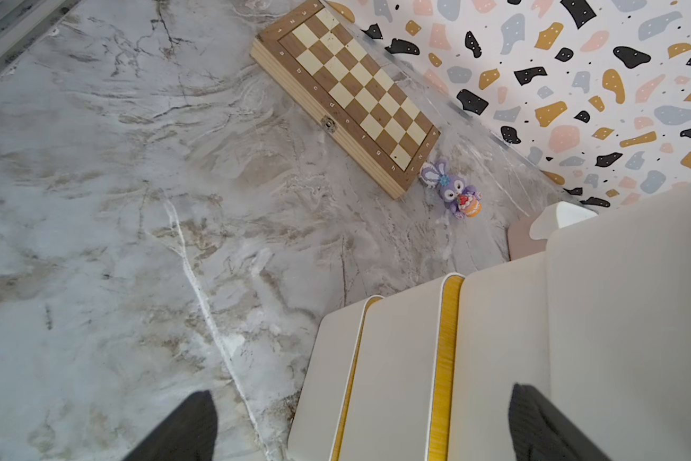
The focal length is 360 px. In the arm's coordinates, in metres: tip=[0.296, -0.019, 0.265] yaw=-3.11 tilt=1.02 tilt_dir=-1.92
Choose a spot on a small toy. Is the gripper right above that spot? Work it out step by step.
Small toy: at (458, 194)
Spot straight below the gripper: (208, 392)
Error right in the picture ~ 0.276 m
Error up in the picture ~ 0.222 m
Picture right, in the arm's axes = (cos(yaw), sin(yaw)) = (cos(-3.11), sin(-3.11)) = (-1.000, -0.032)
Picture up, in the arm's axes = (-sin(yaw), cos(yaw)) = (0.032, -1.000)
Move = error right * picture right + error up * picture up = 0.276 * (-1.000, -0.032) + 0.222 * (0.032, -1.000) = (-0.269, -0.231) m
Target = tip + move = (0.296, -0.019) + (-0.269, -0.231) = (0.027, -0.250) m
Distance to move = sqrt((-0.269)**2 + (-0.231)**2) = 0.355 m
Lined up (within 0.02 m)? 0.355 >= 0.02, so no
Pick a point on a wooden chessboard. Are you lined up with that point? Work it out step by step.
Wooden chessboard: at (306, 50)
Spot straight below the gripper: (208, 392)
Error right in the picture ~ 0.043 m
Error up in the picture ~ 0.339 m
Picture right, in the arm's axes = (cos(yaw), sin(yaw)) = (cos(-3.11), sin(-3.11)) = (-1.000, -0.032)
Picture up, in the arm's axes = (-sin(yaw), cos(yaw)) = (0.032, -1.000)
Move = error right * picture right + error up * picture up = 0.043 * (-1.000, -0.032) + 0.339 * (0.032, -1.000) = (-0.032, -0.340) m
Target = tip + move = (0.296, -0.019) + (-0.032, -0.340) = (0.264, -0.359) m
Distance to move = sqrt((-0.032)**2 + (-0.340)**2) = 0.342 m
Lined up (within 0.02 m)? 0.342 >= 0.02, so no
